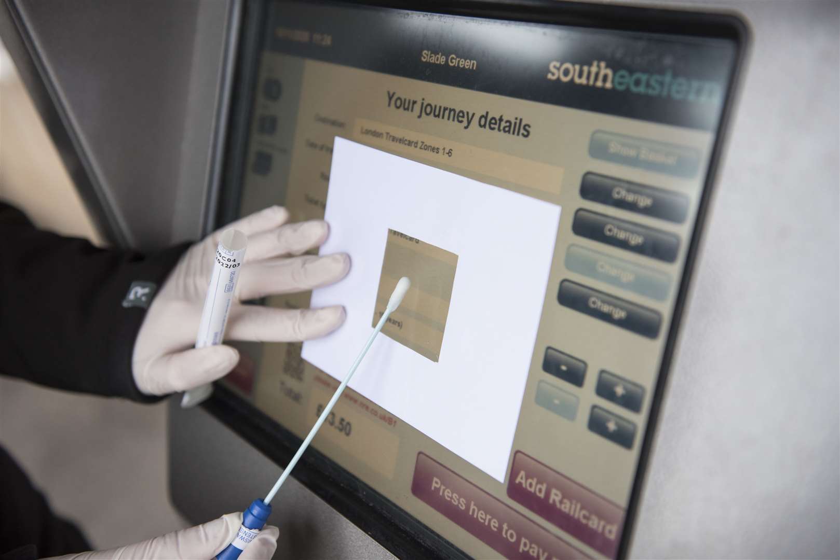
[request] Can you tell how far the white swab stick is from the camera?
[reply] approx. 487 mm
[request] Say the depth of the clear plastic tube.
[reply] approx. 530 mm
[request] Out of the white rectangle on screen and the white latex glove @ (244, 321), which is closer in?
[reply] the white rectangle on screen
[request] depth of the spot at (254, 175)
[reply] approx. 594 mm
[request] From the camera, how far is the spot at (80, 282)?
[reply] approx. 617 mm
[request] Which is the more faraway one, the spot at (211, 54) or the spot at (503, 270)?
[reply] the spot at (211, 54)
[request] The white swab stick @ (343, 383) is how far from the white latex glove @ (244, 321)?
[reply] approx. 113 mm
